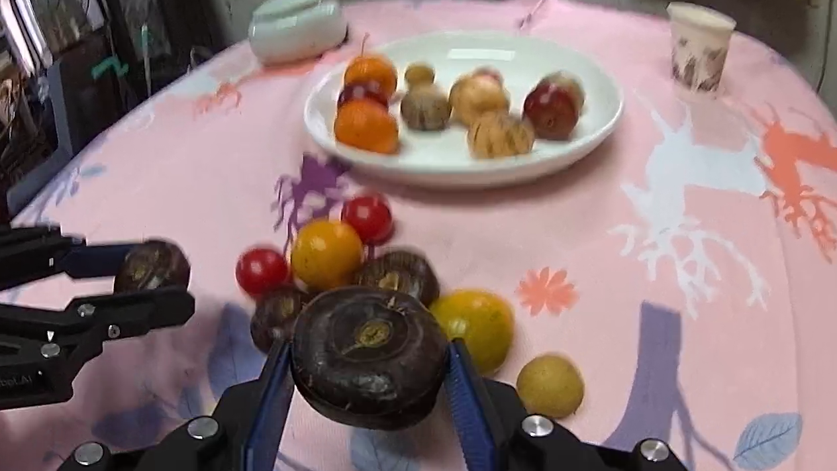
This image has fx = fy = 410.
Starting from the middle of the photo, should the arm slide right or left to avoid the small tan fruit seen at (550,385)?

left

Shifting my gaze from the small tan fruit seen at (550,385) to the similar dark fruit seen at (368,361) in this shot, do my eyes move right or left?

left

